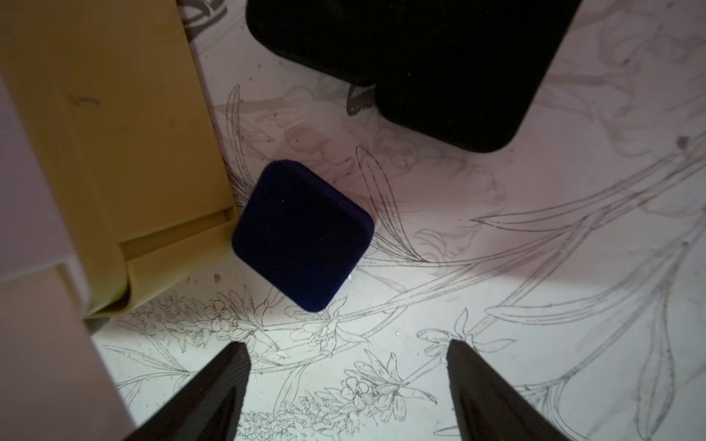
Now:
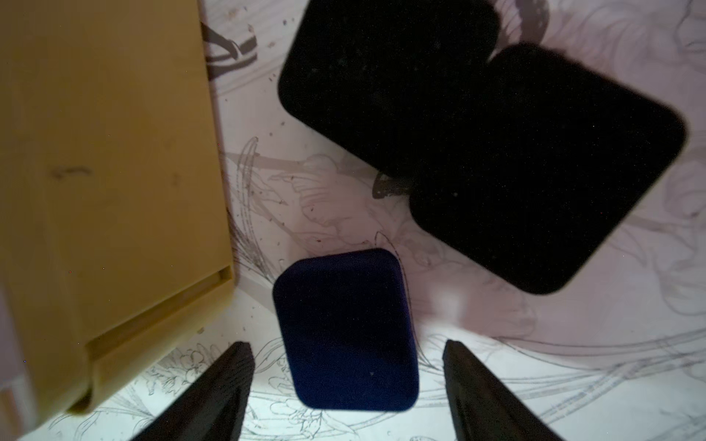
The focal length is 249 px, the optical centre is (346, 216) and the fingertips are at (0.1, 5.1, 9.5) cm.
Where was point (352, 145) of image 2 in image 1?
[322, 64]
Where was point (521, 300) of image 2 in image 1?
[490, 178]
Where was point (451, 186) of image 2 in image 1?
[405, 69]
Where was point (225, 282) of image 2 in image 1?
[230, 220]
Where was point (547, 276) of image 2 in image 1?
[498, 131]
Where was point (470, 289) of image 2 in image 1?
[445, 180]
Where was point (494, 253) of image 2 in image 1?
[449, 119]
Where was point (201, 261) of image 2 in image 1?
[203, 199]
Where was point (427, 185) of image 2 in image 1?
[386, 75]
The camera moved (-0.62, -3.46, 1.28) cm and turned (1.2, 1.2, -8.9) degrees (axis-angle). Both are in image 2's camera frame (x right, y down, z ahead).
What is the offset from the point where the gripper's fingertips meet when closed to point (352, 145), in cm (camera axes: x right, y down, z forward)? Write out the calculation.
Same point in image 1: (322, 64)
Lens distortion: small, but non-square pixels can throw off triangulation
Estimated depth ≈ 8.3 cm
Right of the camera ≈ 0.2 cm
Down from the camera ≈ -2.2 cm
From the fingertips = (right, down, depth) - fingertips = (0.2, -2.2, 8.3) - (0.1, 5.1, 9.5) = (0.1, -7.3, -1.2) cm
Between the fingers? no
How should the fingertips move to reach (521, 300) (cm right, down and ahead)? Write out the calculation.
Same point in image 1: (490, 178)
Lens distortion: small, but non-square pixels can throw off triangulation
Estimated depth ≈ 9.9 cm
Right of the camera ≈ 7.0 cm
Down from the camera ≈ 3.1 cm
From the fingertips = (right, down, depth) - fingertips = (7.0, 3.1, 9.9) - (0.1, 5.1, 9.5) = (6.9, -2.0, 0.4) cm
Between the fingers? no
